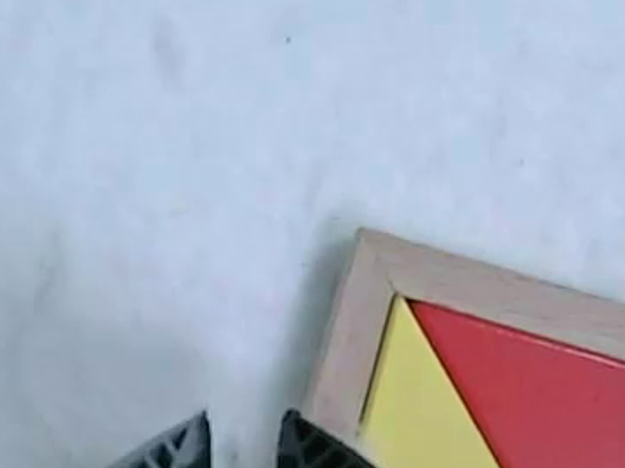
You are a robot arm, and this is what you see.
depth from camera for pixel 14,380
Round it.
It's about 5 inches away.
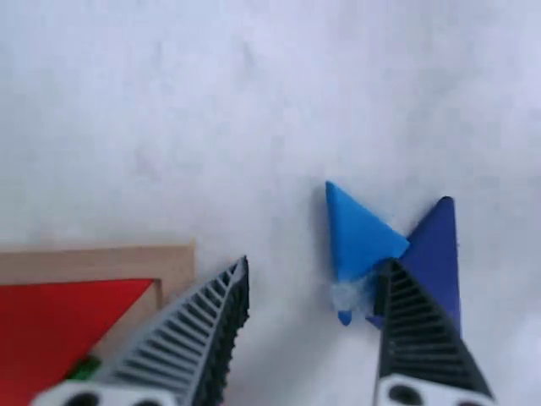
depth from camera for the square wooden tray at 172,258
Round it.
It's about 4 inches away.
